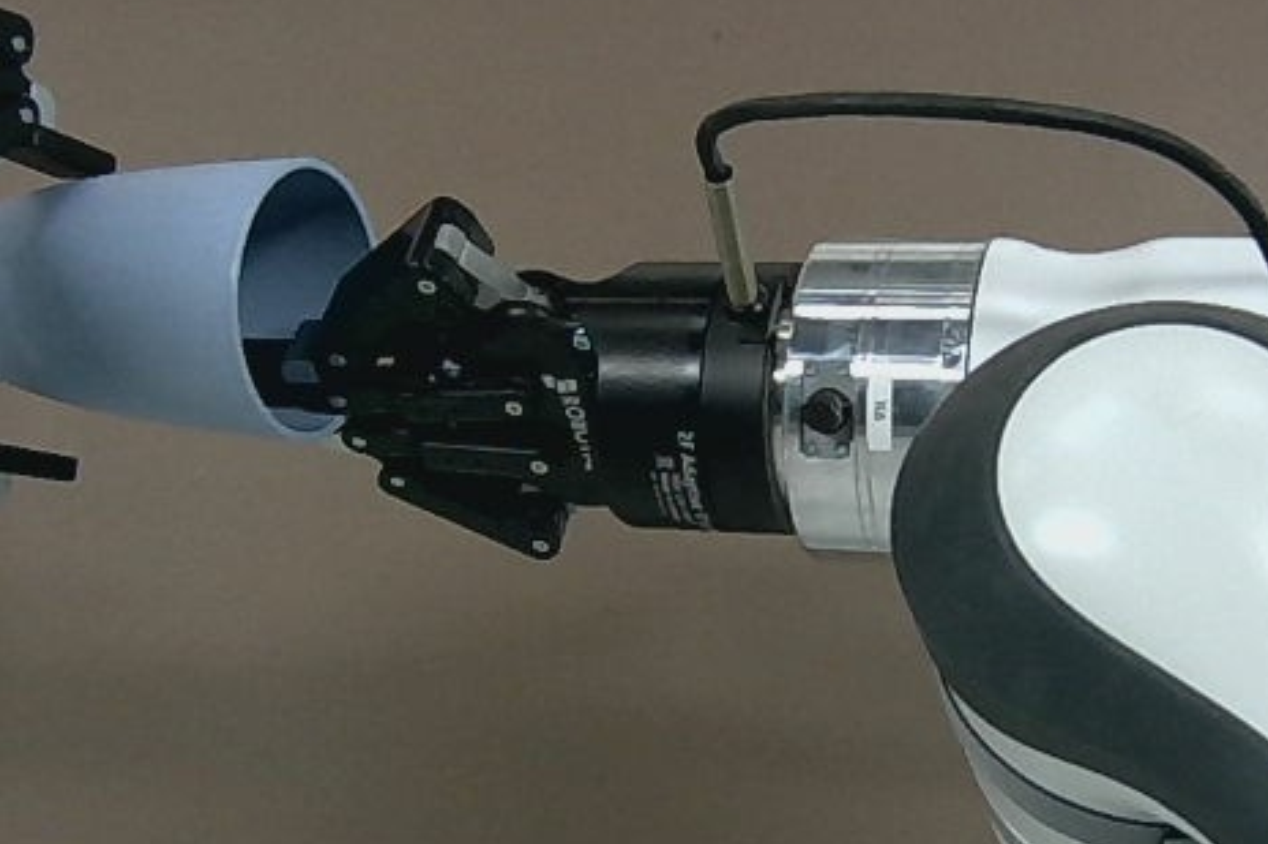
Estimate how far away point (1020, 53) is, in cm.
87.4
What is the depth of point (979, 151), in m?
0.87
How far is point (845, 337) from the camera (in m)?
0.47
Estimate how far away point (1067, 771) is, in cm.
36.4
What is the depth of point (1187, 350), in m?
0.34
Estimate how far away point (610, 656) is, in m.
0.85
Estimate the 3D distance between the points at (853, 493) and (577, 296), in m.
0.09
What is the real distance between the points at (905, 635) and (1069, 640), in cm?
51.6
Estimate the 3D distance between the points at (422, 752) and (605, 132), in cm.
29.9
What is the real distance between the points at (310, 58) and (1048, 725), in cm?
63.8
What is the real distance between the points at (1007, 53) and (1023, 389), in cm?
56.3
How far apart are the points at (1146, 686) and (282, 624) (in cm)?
58.5
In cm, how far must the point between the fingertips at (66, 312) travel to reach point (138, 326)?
7.0
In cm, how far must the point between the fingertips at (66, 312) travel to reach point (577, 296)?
16.8
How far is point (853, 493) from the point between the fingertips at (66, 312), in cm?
25.1
